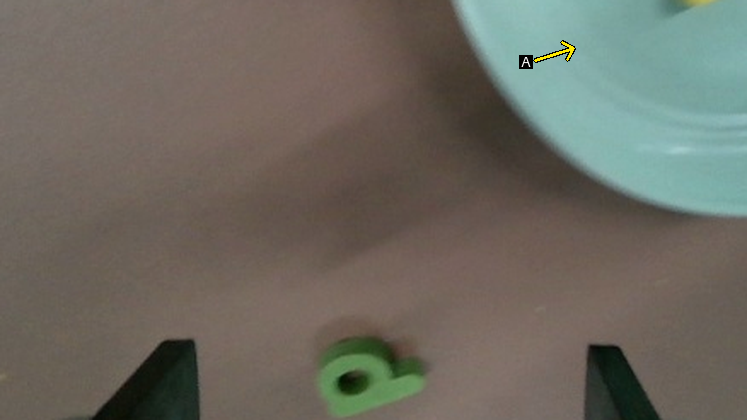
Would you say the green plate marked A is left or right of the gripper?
right
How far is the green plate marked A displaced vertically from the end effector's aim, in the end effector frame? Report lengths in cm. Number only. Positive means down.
-7.6
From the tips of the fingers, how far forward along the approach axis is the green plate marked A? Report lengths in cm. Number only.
2.5
